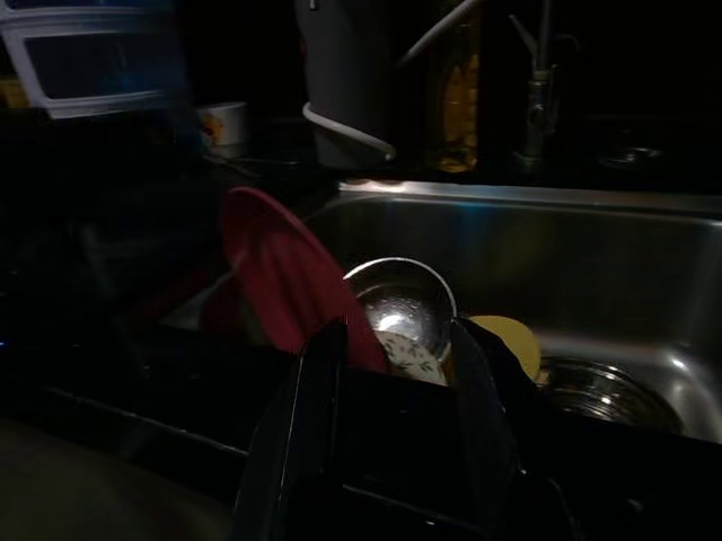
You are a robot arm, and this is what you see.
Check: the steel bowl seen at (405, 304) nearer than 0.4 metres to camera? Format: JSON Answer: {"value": false}
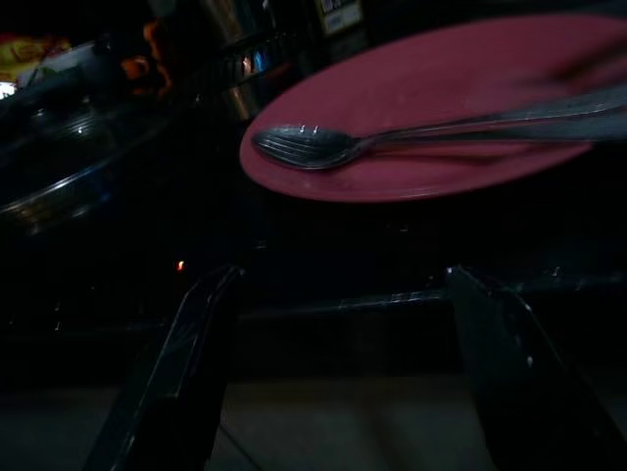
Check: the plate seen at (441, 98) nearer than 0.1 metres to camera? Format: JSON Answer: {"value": false}
